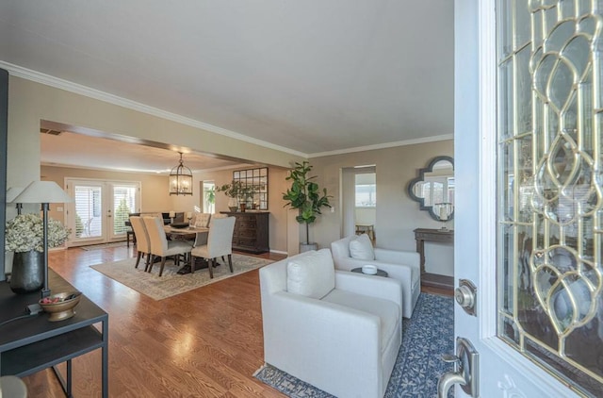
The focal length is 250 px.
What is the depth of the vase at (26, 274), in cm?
174.5
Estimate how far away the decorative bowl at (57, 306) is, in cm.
140.4
